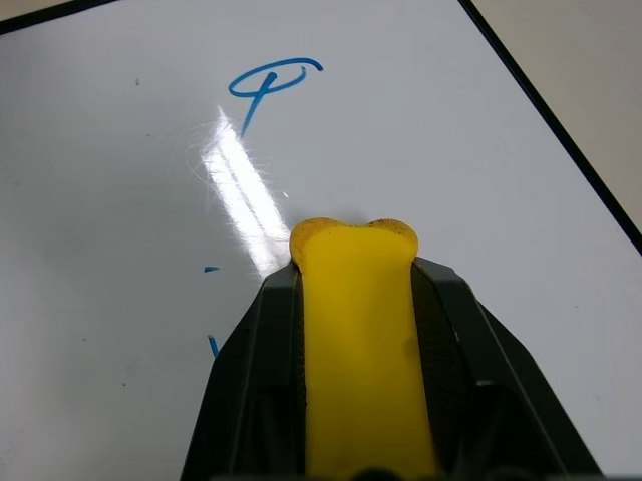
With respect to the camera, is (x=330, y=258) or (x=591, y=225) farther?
(x=591, y=225)

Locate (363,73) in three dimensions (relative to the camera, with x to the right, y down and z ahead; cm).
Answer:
(1.7, -6.1, 14.3)

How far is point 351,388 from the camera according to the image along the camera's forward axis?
0.260 ft

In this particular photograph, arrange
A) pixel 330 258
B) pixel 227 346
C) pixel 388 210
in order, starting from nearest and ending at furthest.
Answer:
pixel 227 346 → pixel 330 258 → pixel 388 210

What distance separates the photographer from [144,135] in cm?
12.8

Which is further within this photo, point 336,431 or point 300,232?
point 300,232

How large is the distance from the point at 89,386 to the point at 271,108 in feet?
0.332

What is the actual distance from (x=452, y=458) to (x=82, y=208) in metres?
0.117

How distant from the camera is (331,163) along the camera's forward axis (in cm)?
13.3

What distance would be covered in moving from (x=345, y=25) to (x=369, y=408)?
0.134m

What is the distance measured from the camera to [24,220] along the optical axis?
4.56 inches

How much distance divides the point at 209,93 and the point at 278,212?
4.8 cm

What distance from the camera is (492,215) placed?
0.133 metres

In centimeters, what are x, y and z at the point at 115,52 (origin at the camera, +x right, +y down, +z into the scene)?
(-6.8, -6.4, 13.4)

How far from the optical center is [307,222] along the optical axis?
10.0 cm

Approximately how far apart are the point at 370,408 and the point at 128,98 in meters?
0.120

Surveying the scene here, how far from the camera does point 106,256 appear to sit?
11.6cm

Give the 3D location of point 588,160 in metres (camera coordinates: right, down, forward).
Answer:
(0.099, -0.029, 0.143)

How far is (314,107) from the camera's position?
0.452 ft

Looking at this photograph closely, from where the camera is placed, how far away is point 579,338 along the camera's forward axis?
0.125m

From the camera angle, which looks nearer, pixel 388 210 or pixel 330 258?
pixel 330 258

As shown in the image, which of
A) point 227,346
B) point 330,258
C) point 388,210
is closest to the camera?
point 227,346

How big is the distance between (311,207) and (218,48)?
6.7cm
